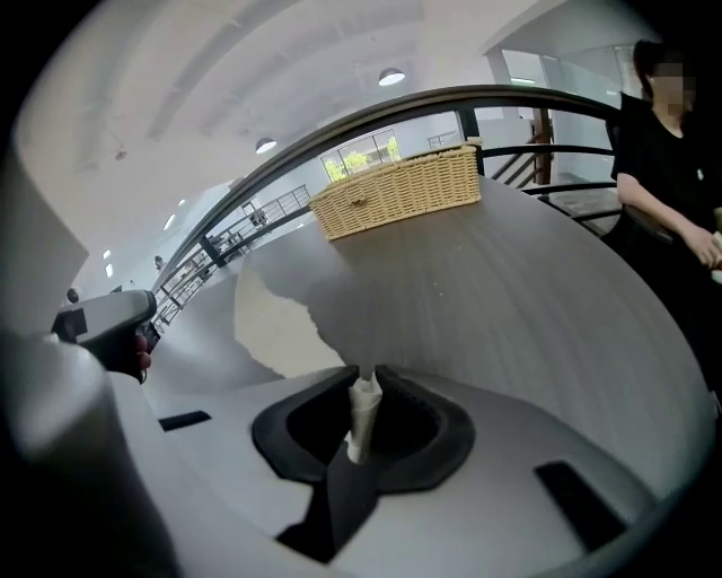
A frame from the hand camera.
What's the camera's distance to the point at (281, 137)? In inches, please. Answer in JSON.
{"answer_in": 170.9}
Can you tell if the point at (276, 329) is more than 20 inches away from the camera? Answer in JSON.
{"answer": false}
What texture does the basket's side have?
The basket's side has a woven, wicker-like texture.
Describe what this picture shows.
A fisheye view from a gripper shows its black jaws around a crumpled whitish item over a grey table with a tan basket at the far side, while a person in black stands to the right near a railing.
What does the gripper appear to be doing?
Picking up a crumpled whitish item
